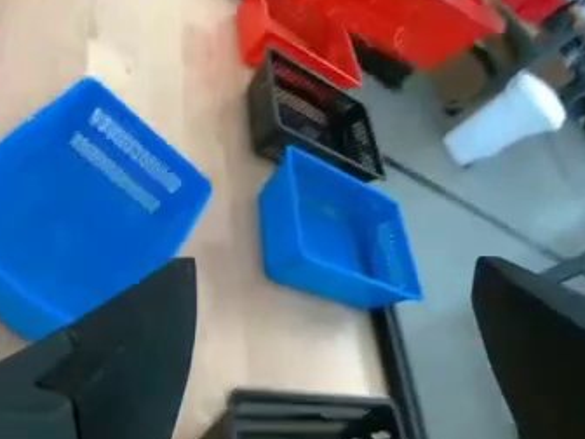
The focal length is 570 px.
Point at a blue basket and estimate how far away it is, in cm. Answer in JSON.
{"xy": [72, 208], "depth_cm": 37.0}
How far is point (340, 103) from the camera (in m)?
0.634
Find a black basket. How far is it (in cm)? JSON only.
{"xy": [303, 115], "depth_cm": 63.1}
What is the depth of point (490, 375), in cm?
227.9
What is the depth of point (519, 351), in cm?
8.8
